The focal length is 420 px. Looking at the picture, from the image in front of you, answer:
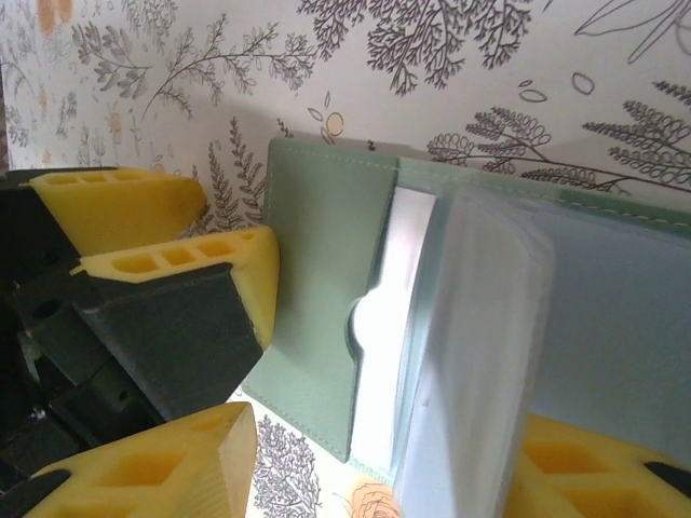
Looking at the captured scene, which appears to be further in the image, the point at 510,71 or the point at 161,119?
the point at 161,119

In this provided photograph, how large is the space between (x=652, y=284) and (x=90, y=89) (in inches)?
12.18

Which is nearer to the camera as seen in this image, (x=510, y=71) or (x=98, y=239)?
(x=510, y=71)

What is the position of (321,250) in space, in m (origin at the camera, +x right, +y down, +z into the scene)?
(-0.009, -0.003, 0.142)

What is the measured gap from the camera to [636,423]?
0.087 m

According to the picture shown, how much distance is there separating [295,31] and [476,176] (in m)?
0.083

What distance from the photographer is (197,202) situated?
0.630 feet

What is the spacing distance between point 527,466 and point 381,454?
8.7cm

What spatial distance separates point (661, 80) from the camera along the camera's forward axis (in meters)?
0.081

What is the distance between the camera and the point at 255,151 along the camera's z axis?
0.540 feet

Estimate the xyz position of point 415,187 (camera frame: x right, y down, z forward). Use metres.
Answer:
(0.019, -0.020, 0.118)

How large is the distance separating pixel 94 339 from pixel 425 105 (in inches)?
4.04

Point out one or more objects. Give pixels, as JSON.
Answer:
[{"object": "clear sleeve", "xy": [475, 345]}]

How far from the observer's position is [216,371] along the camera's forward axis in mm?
125

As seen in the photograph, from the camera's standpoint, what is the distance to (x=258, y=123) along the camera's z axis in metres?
0.161

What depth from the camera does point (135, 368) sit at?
4.14 inches

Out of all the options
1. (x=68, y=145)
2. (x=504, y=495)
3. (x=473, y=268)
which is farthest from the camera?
(x=68, y=145)

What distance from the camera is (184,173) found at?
0.664ft
